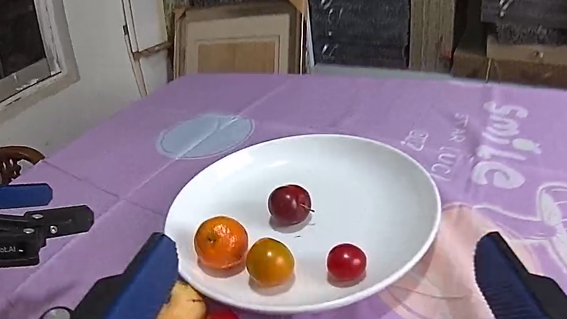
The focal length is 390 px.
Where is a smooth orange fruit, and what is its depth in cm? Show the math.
Position in the image: (270, 262)
Edges: (252, 245), (287, 280)
Span in pixels = sqrt((287 - 252)^2 + (280 - 245)^2) = 49 px
True span ≈ 3.8 cm
Distance = focal length * true span / span in pixels = 390 * 3.8 / 49 = 30.2 cm
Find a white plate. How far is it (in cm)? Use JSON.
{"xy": [373, 198], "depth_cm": 39.9}
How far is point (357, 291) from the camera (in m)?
0.277
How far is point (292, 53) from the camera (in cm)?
146.6
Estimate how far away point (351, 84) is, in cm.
73.6
